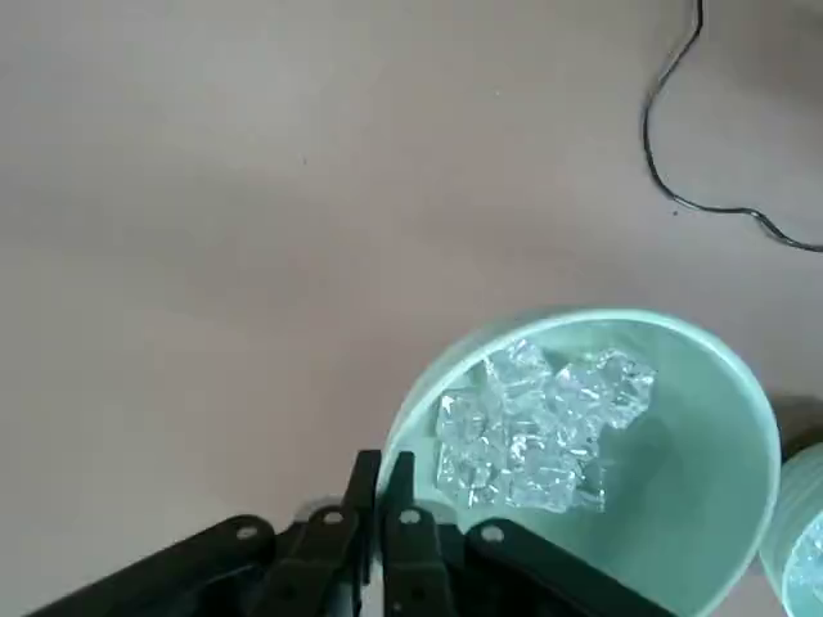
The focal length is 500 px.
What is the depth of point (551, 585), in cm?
8.7
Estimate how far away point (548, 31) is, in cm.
36.4
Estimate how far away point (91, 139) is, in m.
0.390
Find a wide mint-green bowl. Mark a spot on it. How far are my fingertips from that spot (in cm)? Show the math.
Where the fingertips would meet: at (387, 477), depth ≈ 15.6 cm
Wide mint-green bowl: at (682, 526), depth ≈ 17.1 cm
Forward = object depth - fingertip depth = 17.1 - 15.6 = 1.5 cm
Right of the fingertips ≈ 10.1 cm
Down from the fingertips ≈ 2.2 cm
Straight-line distance = sqrt(forward^2 + right^2 + down^2) = sqrt(1.5^2 + 10.1^2 + 2.2^2) = 10.4 cm
